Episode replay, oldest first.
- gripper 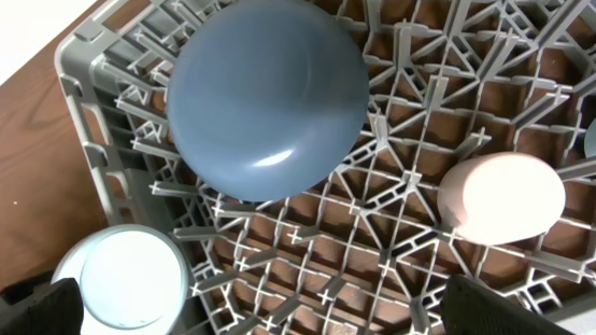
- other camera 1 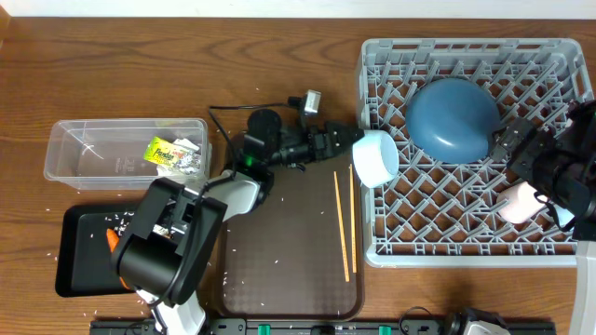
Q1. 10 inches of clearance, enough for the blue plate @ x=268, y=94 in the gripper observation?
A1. yes

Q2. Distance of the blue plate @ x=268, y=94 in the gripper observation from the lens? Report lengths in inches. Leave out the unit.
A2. 11.4

